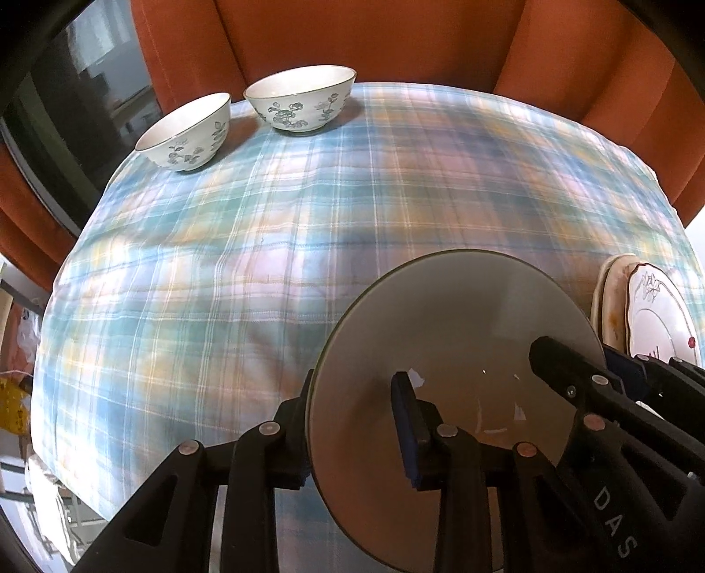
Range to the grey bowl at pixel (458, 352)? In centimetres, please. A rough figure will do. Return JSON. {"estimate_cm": 12}
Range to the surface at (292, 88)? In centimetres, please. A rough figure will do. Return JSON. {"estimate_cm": 24}
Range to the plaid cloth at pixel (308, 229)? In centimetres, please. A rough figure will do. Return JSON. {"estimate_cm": 20}
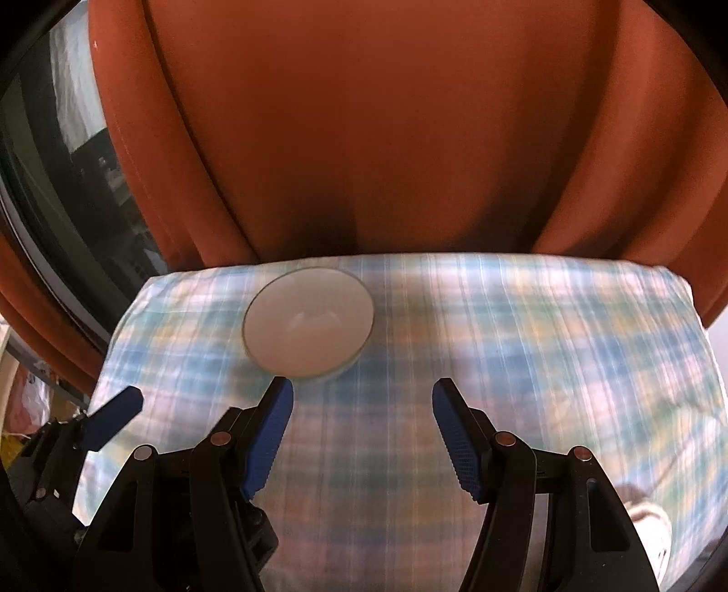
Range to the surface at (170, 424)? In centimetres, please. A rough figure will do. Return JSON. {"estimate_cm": 25}
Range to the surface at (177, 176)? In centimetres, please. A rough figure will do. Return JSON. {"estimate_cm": 26}
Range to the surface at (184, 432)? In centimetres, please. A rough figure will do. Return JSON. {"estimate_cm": 24}
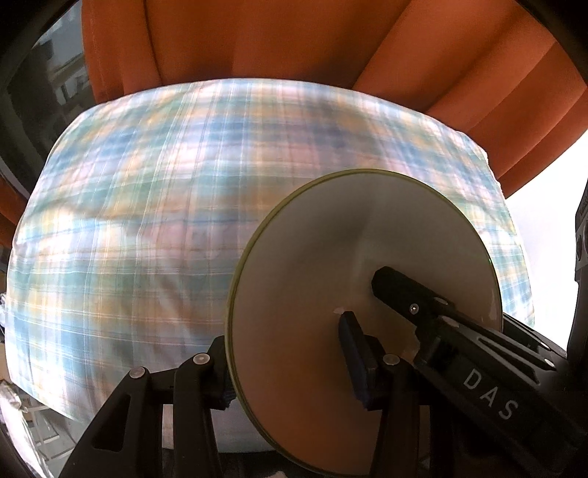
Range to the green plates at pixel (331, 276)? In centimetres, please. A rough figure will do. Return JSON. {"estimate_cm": 12}
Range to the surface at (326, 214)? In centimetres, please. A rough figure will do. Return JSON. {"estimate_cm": 10}
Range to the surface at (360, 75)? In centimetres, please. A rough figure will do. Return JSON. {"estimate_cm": 35}
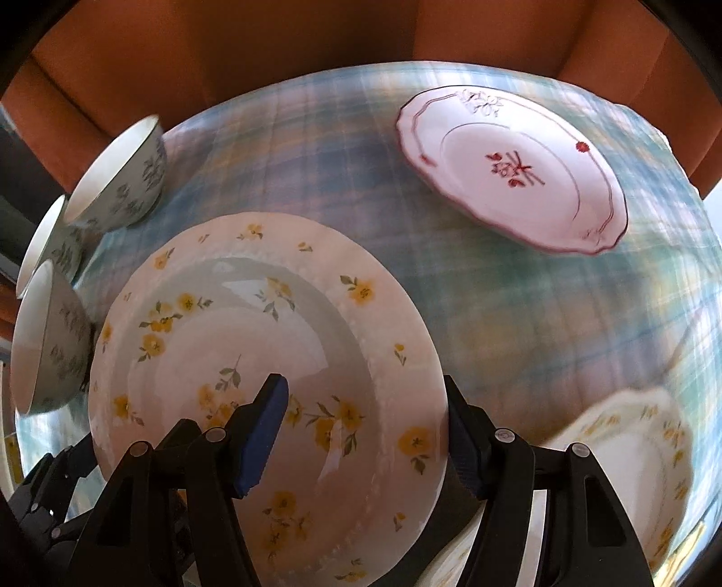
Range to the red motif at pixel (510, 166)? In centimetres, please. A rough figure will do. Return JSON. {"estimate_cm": 16}
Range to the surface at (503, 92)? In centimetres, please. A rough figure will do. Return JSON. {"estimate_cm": 16}
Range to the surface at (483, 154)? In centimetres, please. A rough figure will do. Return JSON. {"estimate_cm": 17}
